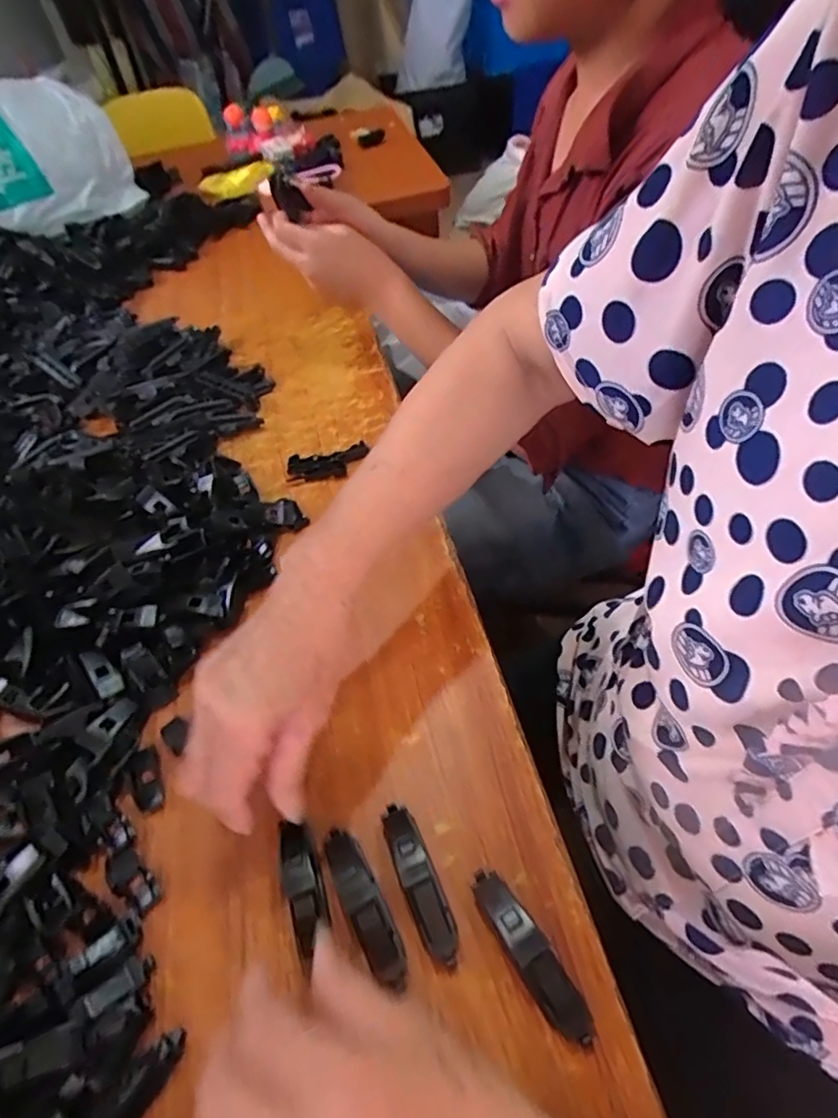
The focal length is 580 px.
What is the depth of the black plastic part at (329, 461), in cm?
53.3
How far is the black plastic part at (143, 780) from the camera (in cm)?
35.8
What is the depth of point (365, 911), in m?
0.290
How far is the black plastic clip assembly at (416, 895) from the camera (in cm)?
30.9
